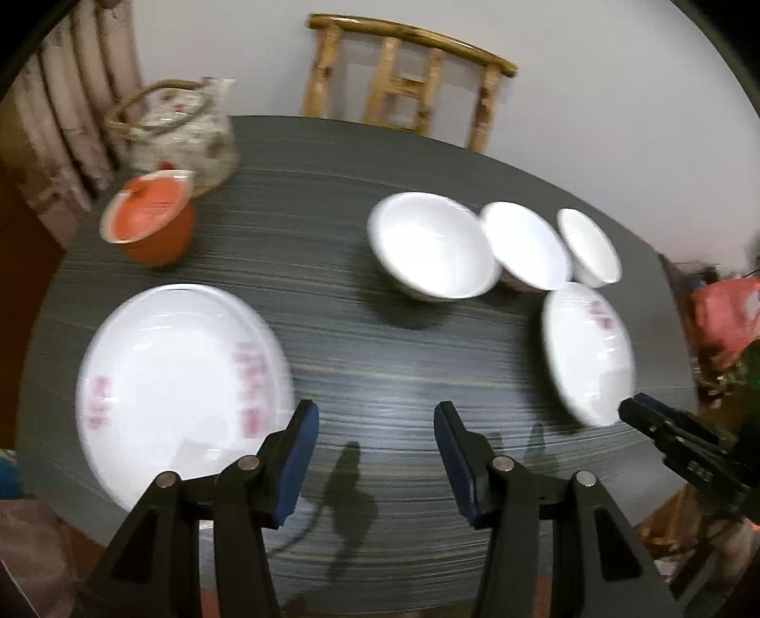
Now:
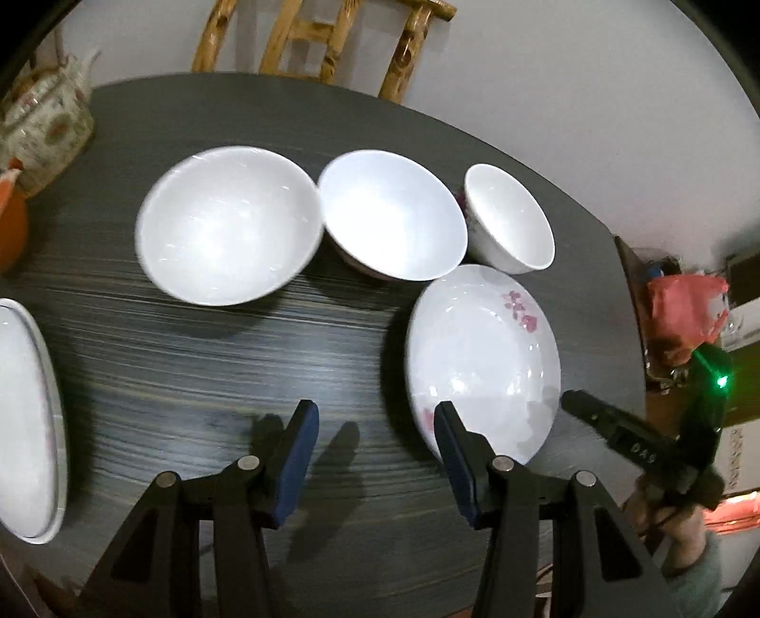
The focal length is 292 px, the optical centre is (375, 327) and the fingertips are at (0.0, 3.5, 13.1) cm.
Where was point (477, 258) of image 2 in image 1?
[574, 277]
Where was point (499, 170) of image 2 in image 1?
[579, 212]
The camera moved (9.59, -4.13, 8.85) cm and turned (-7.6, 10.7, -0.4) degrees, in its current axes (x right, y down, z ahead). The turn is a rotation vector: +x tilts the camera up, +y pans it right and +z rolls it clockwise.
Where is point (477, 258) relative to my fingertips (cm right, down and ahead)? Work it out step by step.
Same point in image 1: (574, 277)
Lens distortion: too large to triangulate
Depth: about 24.0 cm
Right of the camera: about 8.9 cm
Down from the camera: about -6.0 cm
Offset = (right, down, depth) - fingertips = (8.9, -6.0, 24.0) - (0.0, 3.5, 13.1) = (8.9, -9.5, 10.9) cm
If I closed now, would that point be between the fingertips? no
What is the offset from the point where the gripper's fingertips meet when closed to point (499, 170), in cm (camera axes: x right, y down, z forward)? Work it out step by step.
Same point in image 1: (579, 212)
Lens distortion: too large to triangulate
Depth: about 24.3 cm
Right of the camera: about 12.5 cm
Down from the camera: about -15.7 cm
Offset = (right, down, depth) - fingertips = (12.5, -15.7, 24.3) - (0.0, 3.5, 13.1) = (12.5, -19.2, 11.2) cm
If I closed now, would that point be between the fingertips? no
